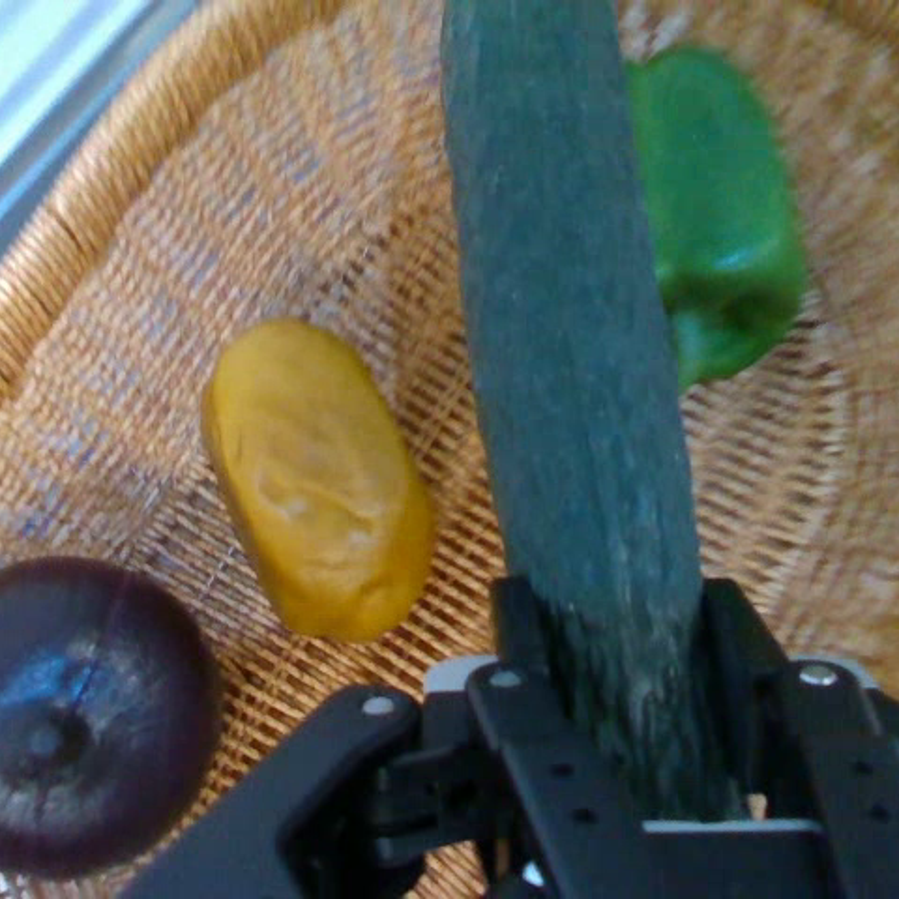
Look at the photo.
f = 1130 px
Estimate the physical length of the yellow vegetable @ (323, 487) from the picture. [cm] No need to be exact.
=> 9
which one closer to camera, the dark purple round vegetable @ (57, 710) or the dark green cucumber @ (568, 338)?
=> dark green cucumber
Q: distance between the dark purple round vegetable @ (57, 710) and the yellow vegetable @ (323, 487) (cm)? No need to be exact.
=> 8
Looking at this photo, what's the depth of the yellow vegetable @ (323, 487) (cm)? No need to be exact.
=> 29
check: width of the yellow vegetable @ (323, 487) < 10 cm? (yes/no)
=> Yes
